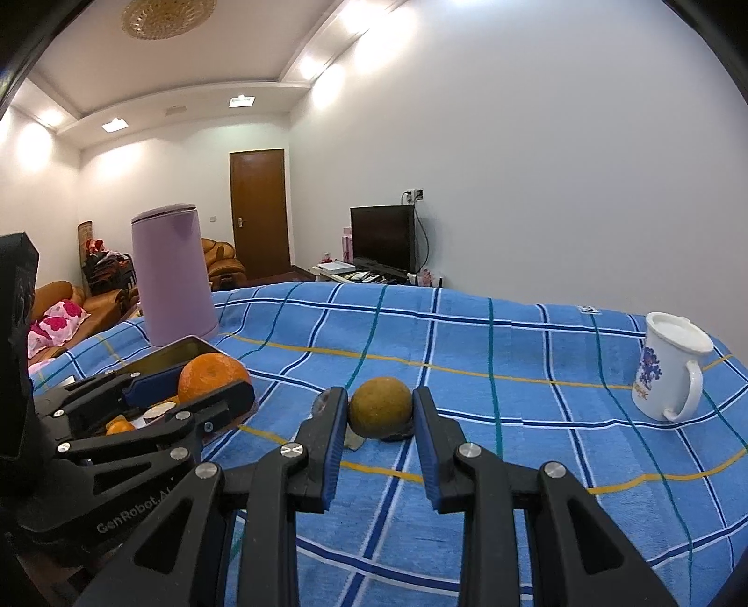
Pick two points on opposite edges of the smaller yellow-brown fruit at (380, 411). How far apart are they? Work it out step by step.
True size: about 2.5 cm
Endpoints: (380, 377), (380, 438)
Size in the image = 438 - 377 = 61 px
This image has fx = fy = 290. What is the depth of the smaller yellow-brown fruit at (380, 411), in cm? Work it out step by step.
Depth = focal length * true size / size in the image = 290 * 2.5 / 61 = 11.9 cm
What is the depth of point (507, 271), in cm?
135.9
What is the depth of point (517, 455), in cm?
19.3
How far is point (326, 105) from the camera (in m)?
2.539
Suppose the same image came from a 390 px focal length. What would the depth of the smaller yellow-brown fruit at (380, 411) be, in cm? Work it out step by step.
Depth = focal length * true size / size in the image = 390 * 2.5 / 61 = 16.0 cm
